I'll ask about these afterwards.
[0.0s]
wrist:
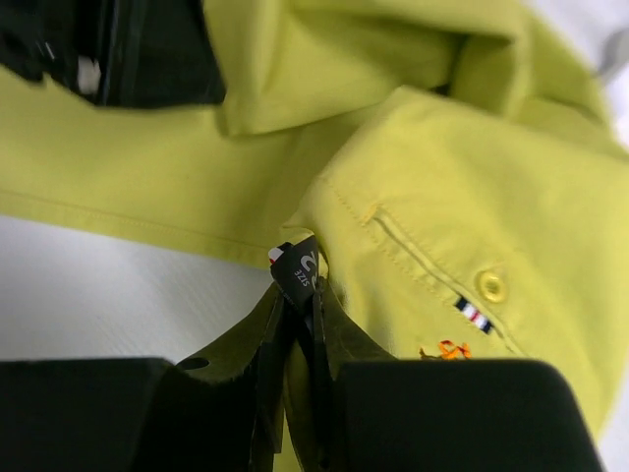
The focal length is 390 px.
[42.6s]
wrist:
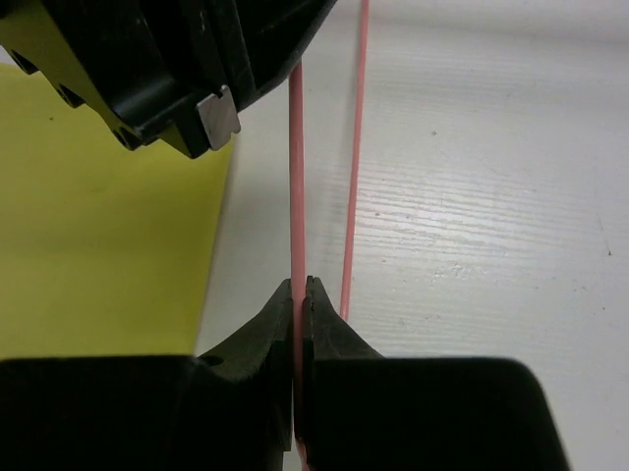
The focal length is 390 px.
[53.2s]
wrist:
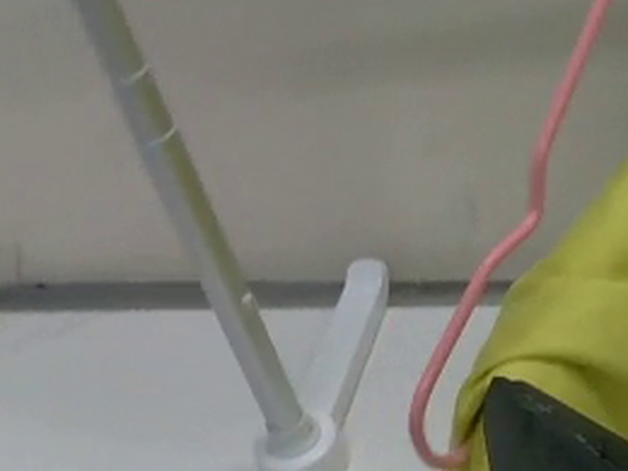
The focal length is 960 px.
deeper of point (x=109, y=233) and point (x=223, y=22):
point (x=109, y=233)
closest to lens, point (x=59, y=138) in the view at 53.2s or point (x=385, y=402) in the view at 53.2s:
point (x=385, y=402) in the view at 53.2s
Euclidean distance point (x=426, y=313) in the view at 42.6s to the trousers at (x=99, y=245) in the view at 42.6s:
7 inches
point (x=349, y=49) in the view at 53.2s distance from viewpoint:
26 inches
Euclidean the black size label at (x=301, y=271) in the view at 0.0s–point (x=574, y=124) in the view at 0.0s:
10 inches
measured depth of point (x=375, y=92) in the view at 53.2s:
26 inches
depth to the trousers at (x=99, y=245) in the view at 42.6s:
8 inches
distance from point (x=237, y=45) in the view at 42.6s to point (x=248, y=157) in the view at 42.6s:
7 inches
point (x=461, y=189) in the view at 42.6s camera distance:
9 inches
